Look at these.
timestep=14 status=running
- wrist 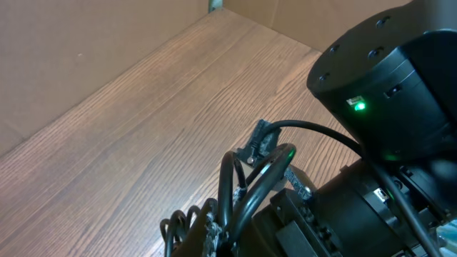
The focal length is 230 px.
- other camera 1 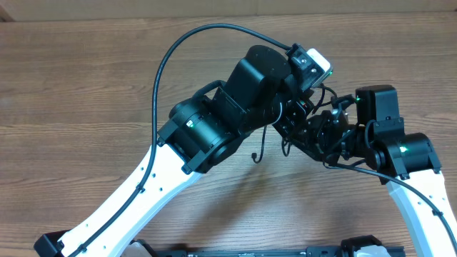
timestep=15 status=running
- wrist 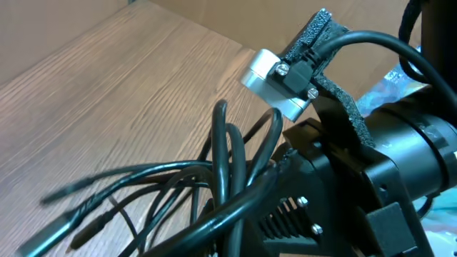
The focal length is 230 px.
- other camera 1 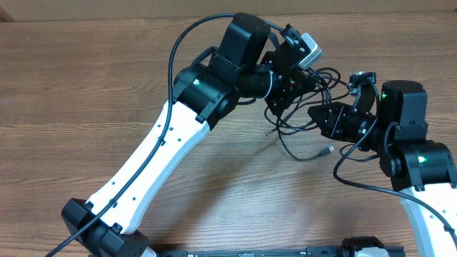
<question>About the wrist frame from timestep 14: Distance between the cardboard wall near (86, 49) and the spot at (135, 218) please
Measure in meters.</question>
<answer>Approximately 0.390m.</answer>
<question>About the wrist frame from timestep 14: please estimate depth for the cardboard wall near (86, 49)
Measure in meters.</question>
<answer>Close to 0.525m.</answer>
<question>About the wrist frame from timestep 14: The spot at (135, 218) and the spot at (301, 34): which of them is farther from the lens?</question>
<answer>The spot at (301, 34) is the more distant one.</answer>
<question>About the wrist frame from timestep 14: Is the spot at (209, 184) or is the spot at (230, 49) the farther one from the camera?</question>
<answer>The spot at (230, 49).</answer>
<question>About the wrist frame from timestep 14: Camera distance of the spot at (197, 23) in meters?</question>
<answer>Looks like 0.802m.</answer>
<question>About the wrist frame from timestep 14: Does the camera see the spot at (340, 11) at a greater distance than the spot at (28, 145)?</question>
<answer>Yes.</answer>
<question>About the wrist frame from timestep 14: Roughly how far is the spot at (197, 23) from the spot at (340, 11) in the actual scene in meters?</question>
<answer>It comes to 0.452m.</answer>
